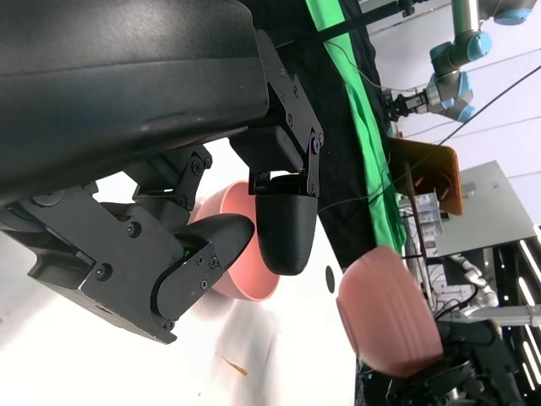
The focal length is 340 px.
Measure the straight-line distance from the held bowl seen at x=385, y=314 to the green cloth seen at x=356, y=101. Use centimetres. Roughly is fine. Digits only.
82
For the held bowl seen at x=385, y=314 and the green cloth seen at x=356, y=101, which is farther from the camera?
green cloth
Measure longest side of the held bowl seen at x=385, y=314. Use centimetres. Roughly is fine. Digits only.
10
